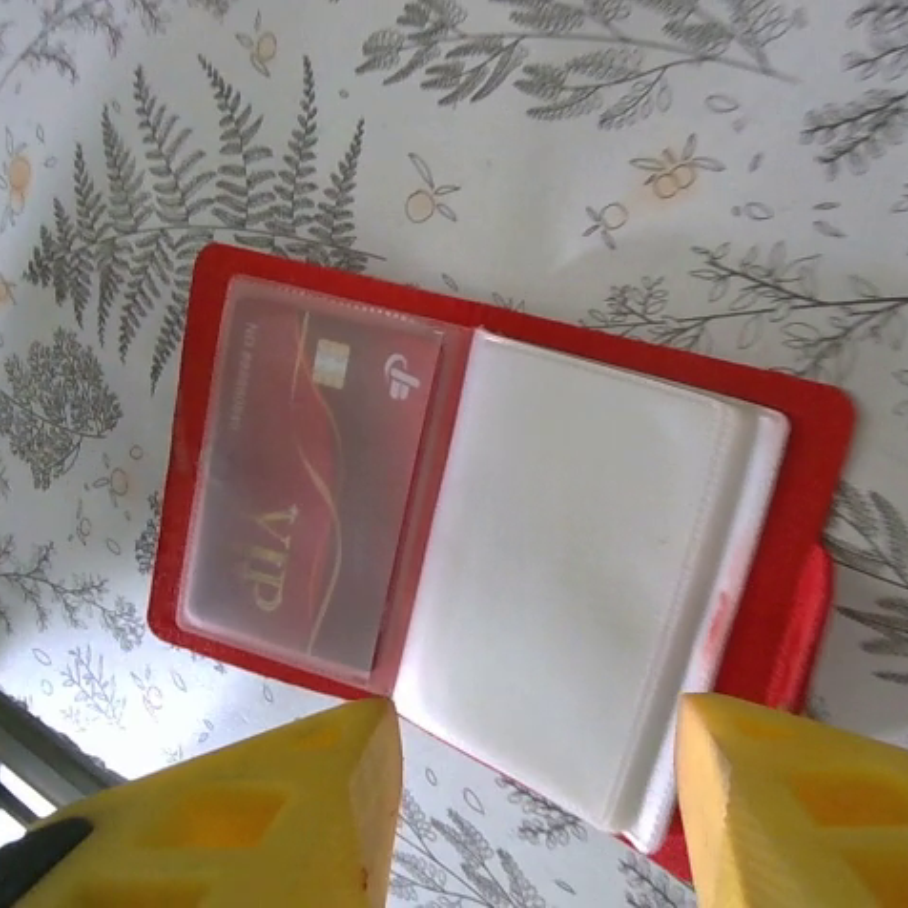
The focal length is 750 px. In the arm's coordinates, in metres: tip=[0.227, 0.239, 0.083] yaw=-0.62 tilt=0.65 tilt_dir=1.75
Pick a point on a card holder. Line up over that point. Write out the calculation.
Card holder: at (573, 565)
Spot straight below the gripper: (694, 620)
Error right in the image ≈ -0.028 m
Error up in the image ≈ 0.010 m
Image right, in the arm's axes = (cos(yaw), sin(yaw)) = (cos(-0.62), sin(-0.62)) = (0.814, -0.581)
Image up, in the arm's axes = (-sin(yaw), cos(yaw)) = (0.581, 0.814)
Move = error right · image right + error up · image up = -0.028 · (0.814, -0.581) + 0.010 · (0.581, 0.814) = (-0.017, 0.024) m
New position = tip + move = (0.227, 0.239) + (-0.017, 0.024) = (0.210, 0.263) m
Length of the move = √((-0.017)² + 0.024²) = 0.029 m
Lined up before moving (within 0.02 m)? 0.029 ≥ 0.02, so no
